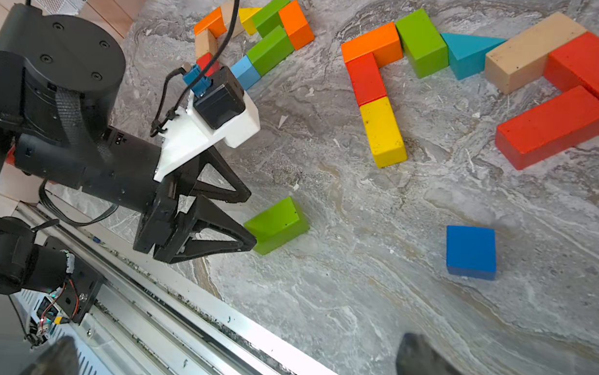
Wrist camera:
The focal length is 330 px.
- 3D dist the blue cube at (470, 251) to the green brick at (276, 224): 0.17 m
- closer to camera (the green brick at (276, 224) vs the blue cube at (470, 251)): the blue cube
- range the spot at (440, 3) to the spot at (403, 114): 0.14 m
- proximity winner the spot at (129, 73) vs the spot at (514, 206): the spot at (514, 206)
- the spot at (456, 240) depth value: 0.28 m
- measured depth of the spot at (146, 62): 0.64 m
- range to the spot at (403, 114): 0.37 m
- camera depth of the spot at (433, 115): 0.36 m
